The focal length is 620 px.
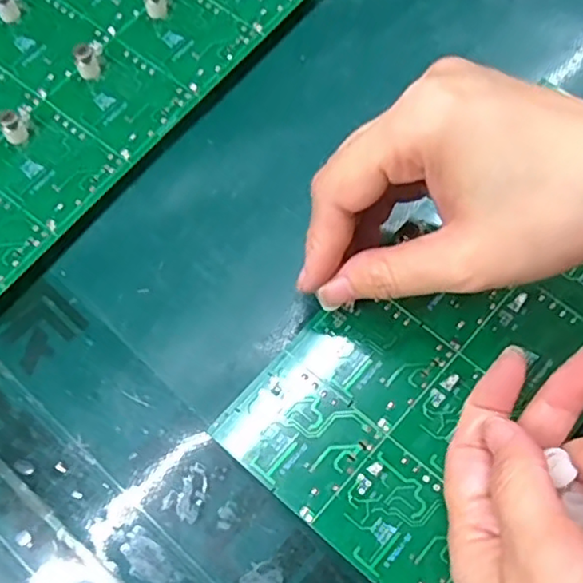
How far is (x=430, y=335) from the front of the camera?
10.03 inches

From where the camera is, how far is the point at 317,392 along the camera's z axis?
244 mm

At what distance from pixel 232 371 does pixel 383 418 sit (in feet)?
0.215

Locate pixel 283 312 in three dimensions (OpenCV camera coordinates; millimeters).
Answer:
(-3, 10, 266)

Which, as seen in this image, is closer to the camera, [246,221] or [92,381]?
[92,381]

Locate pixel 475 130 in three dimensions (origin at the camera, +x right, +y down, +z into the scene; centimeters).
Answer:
(5.6, -4.7, 19.7)

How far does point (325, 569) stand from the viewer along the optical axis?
8.79 inches

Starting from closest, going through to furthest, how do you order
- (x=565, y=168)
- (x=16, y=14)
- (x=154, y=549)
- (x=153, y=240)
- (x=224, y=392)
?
(x=565, y=168) < (x=154, y=549) < (x=224, y=392) < (x=153, y=240) < (x=16, y=14)

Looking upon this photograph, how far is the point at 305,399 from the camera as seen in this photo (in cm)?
24.2

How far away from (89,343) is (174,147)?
0.101 metres

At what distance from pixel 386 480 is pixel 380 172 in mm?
111

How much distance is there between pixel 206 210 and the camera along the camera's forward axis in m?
0.288

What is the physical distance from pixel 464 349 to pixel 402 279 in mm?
51

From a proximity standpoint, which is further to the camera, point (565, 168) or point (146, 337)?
point (146, 337)

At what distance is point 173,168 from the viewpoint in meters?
0.297

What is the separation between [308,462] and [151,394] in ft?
0.235

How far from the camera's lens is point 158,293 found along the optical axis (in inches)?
10.72

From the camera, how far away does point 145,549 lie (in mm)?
225

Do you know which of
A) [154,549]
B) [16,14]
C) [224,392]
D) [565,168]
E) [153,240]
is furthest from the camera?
[16,14]

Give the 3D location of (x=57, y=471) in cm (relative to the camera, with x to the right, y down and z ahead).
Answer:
(-9.2, 7.1, 23.8)

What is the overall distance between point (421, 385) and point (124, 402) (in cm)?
12.1

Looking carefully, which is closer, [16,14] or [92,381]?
[92,381]

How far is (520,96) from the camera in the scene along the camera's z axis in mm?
204
